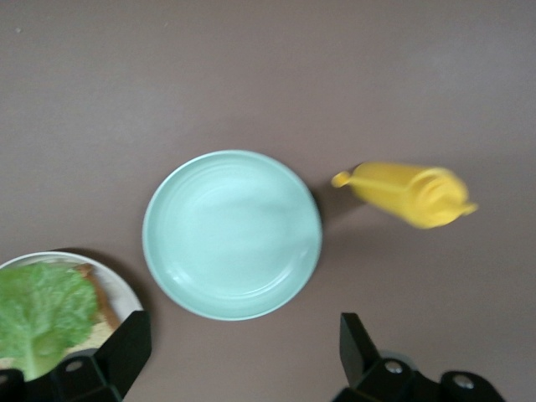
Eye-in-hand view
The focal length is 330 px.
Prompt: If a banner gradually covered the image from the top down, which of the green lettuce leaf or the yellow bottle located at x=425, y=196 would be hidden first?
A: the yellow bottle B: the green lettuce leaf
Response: A

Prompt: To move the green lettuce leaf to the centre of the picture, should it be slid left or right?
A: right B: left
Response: A

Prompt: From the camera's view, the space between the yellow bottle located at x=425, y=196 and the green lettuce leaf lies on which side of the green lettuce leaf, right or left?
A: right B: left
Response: A

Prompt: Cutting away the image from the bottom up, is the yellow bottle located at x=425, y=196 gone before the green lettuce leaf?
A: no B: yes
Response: A

